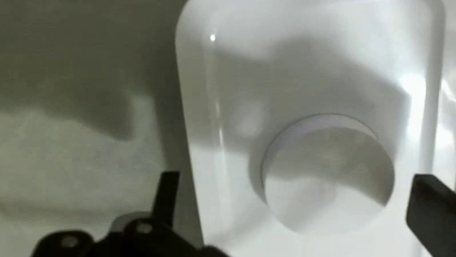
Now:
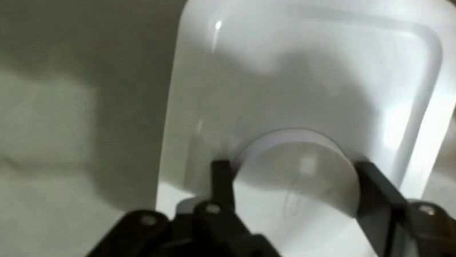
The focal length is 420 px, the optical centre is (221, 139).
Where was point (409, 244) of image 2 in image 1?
on the gripper
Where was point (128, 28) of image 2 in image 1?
[129, 59]
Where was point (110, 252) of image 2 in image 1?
on the gripper
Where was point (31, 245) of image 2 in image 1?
out of view
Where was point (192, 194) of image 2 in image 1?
out of view
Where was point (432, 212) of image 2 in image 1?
on the gripper
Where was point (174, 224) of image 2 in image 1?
on the gripper
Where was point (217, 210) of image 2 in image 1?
on the gripper
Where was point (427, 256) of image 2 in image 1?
on the gripper
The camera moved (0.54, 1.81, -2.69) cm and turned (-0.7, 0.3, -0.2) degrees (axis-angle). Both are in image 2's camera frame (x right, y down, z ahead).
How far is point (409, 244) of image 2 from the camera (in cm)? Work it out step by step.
Match in image 1: it moves with the camera, so can't triangulate
Depth ~ 10.9 cm
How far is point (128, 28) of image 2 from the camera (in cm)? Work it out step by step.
Match in image 1: (129, 59)
Lens distortion: small
Corrected for the turn = (129, 59) rotated by (0.7, -0.3, 0.2) degrees = (127, 53)
Disparity in y = 53 - 28 = 25 px
Pixels from centre = 53 - 139 = -86 px
Depth = (focal length * move down - pixels from centre * move ahead) / disparity = (420 * 1.81 - (-86) * (-2.69)) / 25 = (760.2 - 231.34) / 25 = 528.86 / 25 = 21.2 cm
